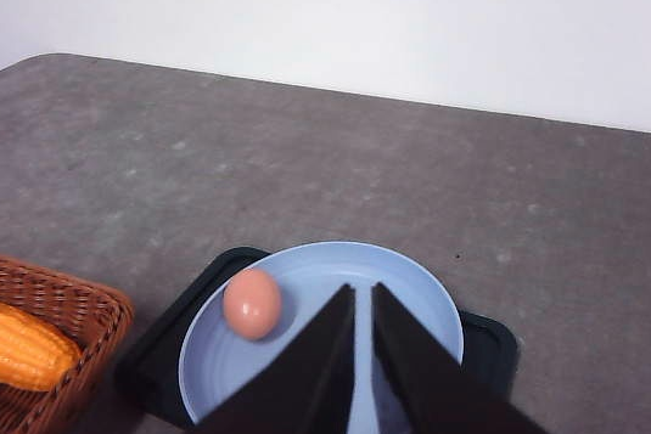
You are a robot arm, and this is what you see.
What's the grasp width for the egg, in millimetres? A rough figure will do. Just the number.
43

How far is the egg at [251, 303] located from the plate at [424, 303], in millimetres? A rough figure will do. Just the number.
133

